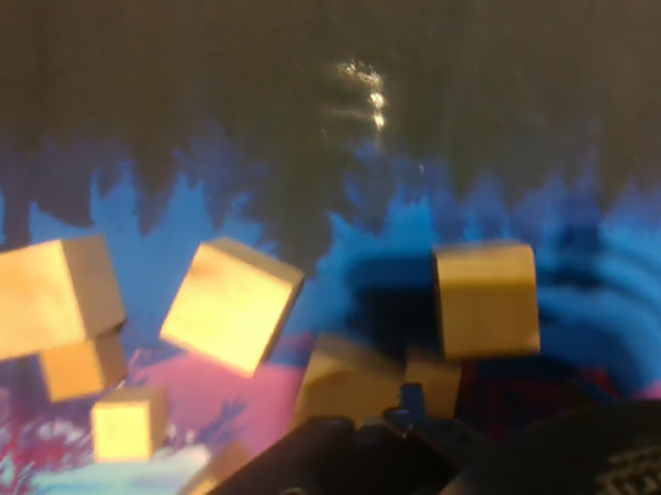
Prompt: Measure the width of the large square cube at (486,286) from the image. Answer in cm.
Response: Probably around 4.9 cm.

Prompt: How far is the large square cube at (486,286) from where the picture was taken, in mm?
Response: It's 313 mm away.

